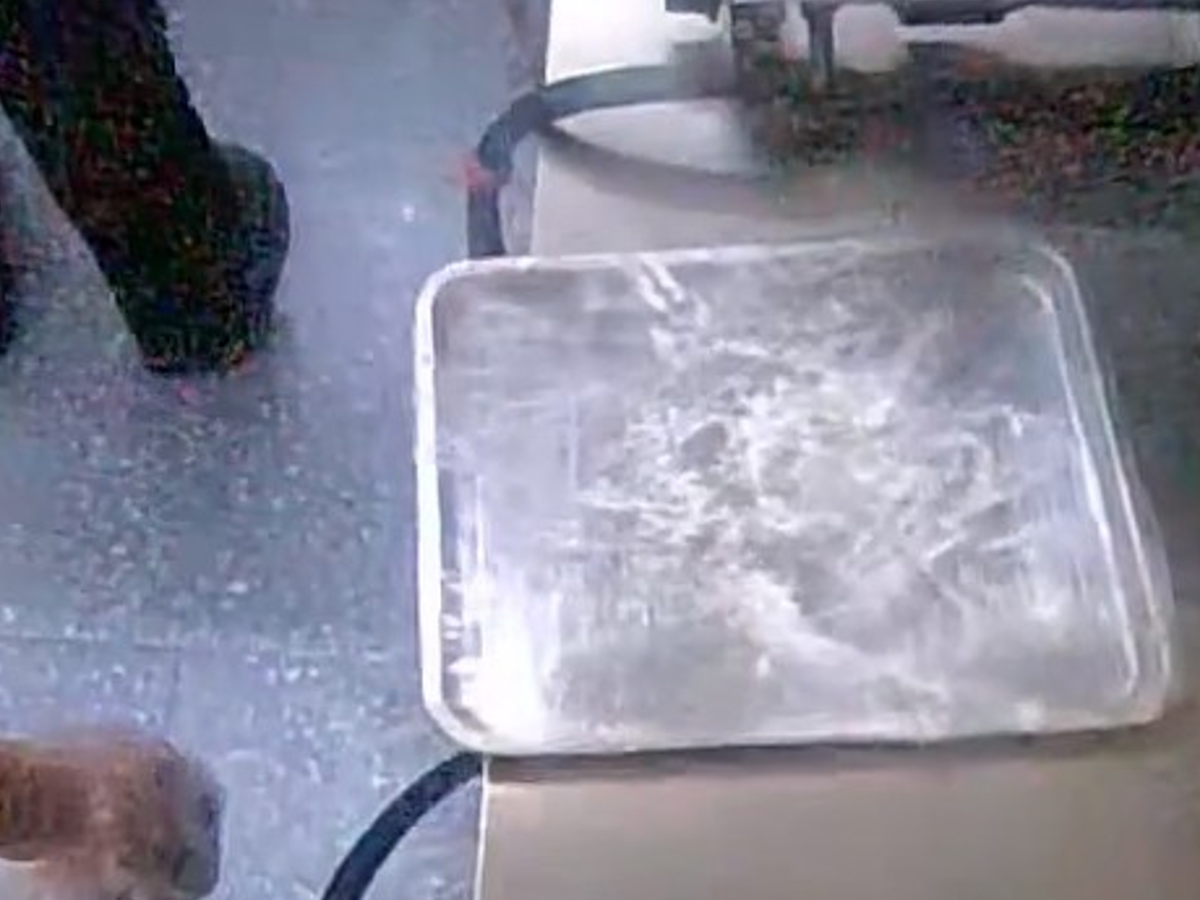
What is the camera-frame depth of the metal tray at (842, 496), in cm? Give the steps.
Opposite edges: (417, 501), (1148, 501)
Actual span across the view ≈ 33.4 cm
Span in pixels = 1148 − 417 = 731 px
Focal length ≈ 1540 px
Depth = focal length × actual span ÷ span in pixels = 1540 × 33.4 ÷ 731 = 70.4 cm
